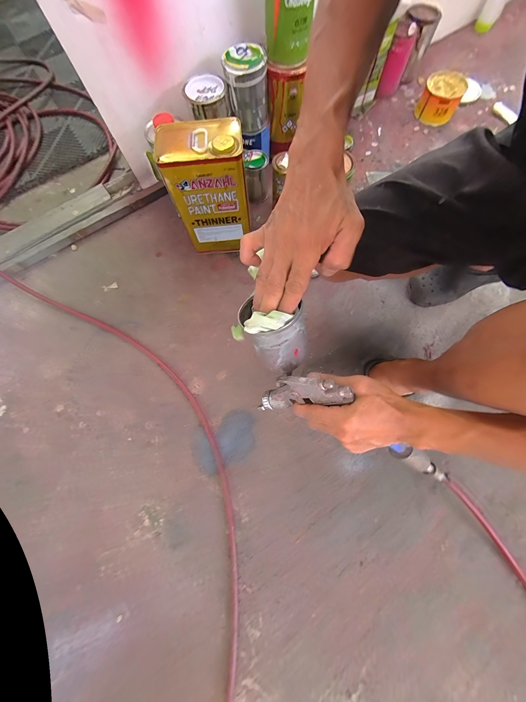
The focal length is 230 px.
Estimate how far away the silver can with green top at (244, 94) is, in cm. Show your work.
Endpoints: (239, 42), (257, 133)
True span: about 22.4 cm
Span in the image = sqrt((257 - 239)^2 + (133 - 42)^2) = 93 px
Depth = focal length * true span / span in the image = 230 * 22.4 / 93 = 55.4 cm
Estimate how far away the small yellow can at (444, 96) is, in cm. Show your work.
Endpoints: (453, 71), (425, 125)
True span: about 20.0 cm
Span in the image = sqrt((453 - 425)^2 + (125 - 71)^2) = 61 px
Depth = focal length * true span / span in the image = 230 * 20.0 / 61 = 75.4 cm
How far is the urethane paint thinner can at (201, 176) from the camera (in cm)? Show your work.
Endpoints: (195, 120), (208, 253)
True span: about 31.6 cm
Span in the image = sqrt((208 - 195)^2 + (253 - 120)^2) = 134 px
Depth = focal length * true span / span in the image = 230 * 31.6 / 134 = 54.2 cm
